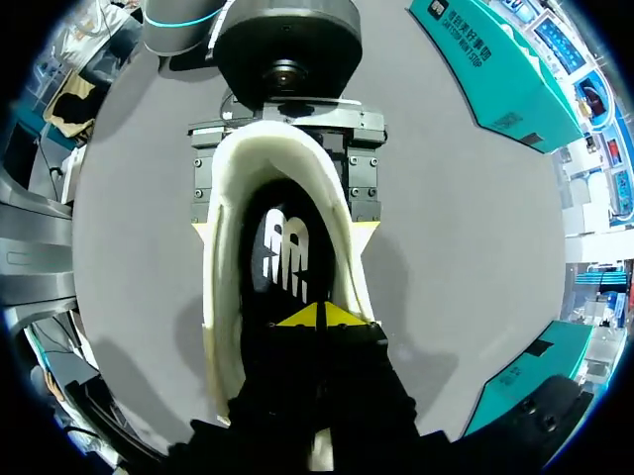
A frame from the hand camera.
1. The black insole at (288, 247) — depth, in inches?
5.2 in
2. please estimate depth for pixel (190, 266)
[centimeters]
16.2 cm
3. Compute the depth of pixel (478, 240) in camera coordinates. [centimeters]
19.6 cm
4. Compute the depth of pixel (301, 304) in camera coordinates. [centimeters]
13.0 cm
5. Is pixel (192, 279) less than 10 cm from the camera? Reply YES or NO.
NO
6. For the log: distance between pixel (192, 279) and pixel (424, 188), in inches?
9.5 in
